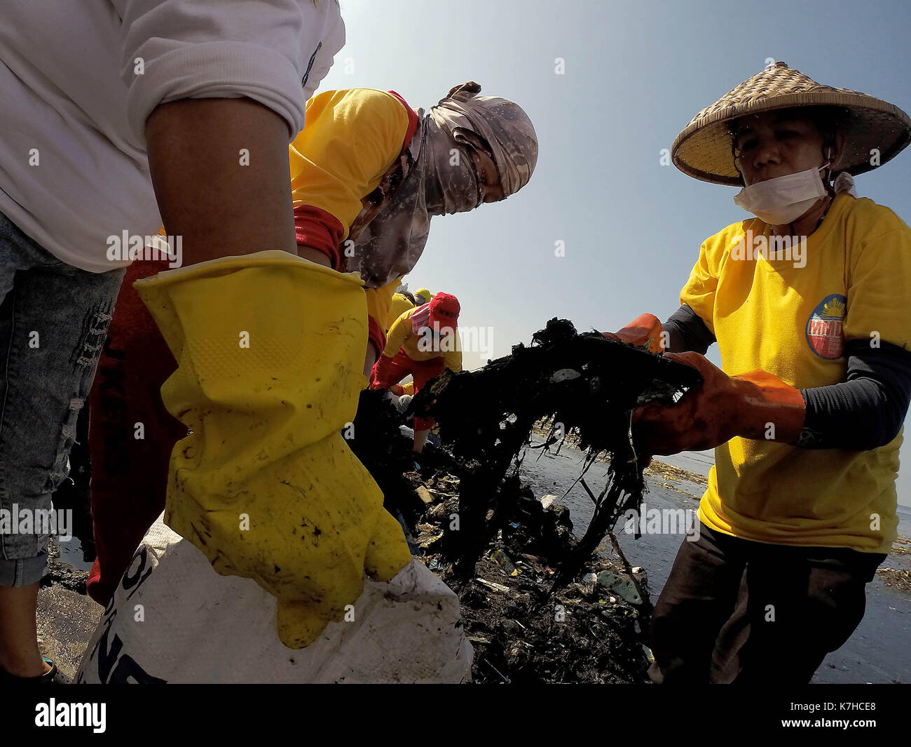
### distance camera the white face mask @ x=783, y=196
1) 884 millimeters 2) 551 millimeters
1) 884 millimeters

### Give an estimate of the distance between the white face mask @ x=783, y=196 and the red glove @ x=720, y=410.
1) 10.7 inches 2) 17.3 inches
2) 17.3 inches

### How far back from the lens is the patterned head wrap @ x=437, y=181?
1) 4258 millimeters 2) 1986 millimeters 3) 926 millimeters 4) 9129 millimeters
3) 926 millimeters

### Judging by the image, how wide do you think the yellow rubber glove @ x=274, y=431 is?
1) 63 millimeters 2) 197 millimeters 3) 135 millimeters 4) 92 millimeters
3) 135 millimeters

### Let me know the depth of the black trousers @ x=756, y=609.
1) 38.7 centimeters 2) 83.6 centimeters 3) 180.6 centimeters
2) 83.6 centimeters

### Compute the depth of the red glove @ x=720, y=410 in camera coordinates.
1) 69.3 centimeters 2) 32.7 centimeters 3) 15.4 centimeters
1) 69.3 centimeters

